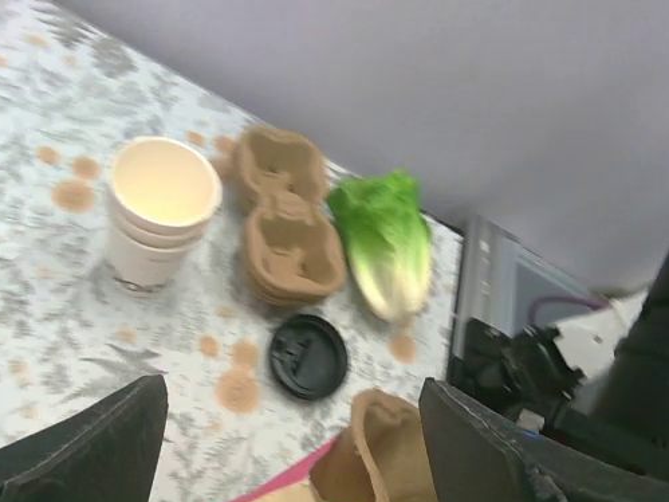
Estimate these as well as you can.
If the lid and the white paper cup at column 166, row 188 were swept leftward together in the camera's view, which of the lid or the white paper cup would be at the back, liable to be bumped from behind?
the lid
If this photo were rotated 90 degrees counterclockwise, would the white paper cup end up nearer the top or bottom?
bottom
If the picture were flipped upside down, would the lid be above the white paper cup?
yes
